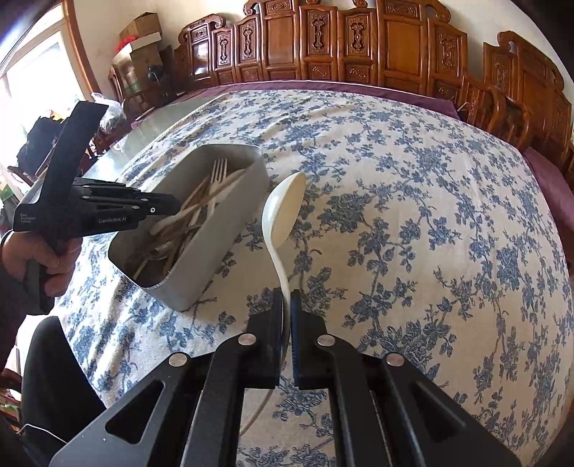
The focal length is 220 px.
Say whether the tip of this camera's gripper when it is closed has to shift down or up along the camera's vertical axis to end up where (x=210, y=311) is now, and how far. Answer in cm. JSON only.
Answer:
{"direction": "down", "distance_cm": 3.0}

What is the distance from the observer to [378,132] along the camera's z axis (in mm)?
346

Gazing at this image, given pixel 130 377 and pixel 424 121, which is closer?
pixel 130 377

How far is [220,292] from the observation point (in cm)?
20.8

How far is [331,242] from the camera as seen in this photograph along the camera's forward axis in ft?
0.73

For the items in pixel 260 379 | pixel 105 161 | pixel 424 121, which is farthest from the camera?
pixel 105 161

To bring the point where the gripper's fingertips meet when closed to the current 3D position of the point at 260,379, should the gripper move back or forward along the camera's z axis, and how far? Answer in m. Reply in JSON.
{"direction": "back", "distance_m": 0.064}

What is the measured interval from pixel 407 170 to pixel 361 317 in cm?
22.5

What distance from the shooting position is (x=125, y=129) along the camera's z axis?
1248 millimetres

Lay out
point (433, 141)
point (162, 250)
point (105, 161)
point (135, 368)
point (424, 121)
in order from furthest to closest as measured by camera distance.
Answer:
point (105, 161) → point (424, 121) → point (433, 141) → point (162, 250) → point (135, 368)

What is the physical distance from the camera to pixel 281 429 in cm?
12.7

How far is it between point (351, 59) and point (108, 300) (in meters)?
1.35

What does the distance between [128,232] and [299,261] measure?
0.21 metres

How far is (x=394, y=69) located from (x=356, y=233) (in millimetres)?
1133

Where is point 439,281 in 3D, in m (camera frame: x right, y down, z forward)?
(0.152, 0.039, 0.177)

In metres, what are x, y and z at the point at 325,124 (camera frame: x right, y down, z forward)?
(0.079, -0.231, 0.383)

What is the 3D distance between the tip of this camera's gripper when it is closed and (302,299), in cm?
6.7

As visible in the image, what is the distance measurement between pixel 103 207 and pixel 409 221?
0.989 ft

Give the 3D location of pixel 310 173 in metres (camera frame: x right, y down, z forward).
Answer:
(0.034, -0.095, 0.293)

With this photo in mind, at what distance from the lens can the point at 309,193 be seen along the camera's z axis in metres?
0.27

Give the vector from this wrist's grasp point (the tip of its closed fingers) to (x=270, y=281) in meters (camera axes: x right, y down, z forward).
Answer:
(-0.015, 0.000, 0.079)

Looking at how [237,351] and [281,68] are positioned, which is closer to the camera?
[237,351]

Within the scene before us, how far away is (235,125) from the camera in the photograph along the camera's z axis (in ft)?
1.44

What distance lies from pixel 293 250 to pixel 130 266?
20.3 cm

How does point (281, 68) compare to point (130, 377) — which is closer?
point (130, 377)

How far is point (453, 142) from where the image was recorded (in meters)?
0.32

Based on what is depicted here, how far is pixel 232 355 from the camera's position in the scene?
69 mm
